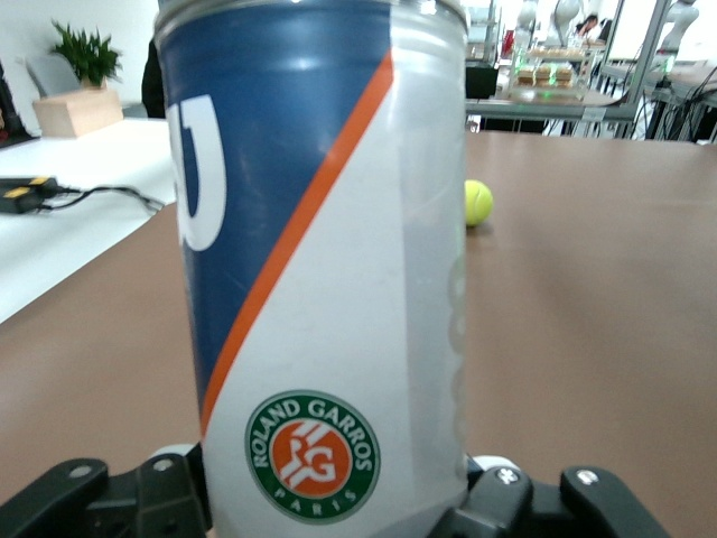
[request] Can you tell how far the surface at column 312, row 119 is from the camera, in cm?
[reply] 7.9 cm
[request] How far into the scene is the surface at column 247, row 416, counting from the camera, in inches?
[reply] 3.6 in
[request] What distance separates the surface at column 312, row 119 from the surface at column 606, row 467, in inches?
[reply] 13.1 in
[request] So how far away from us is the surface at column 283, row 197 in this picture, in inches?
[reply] 3.2 in
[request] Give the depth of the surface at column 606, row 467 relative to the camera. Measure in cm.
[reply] 30.3 cm
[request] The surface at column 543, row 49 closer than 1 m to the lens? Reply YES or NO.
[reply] NO
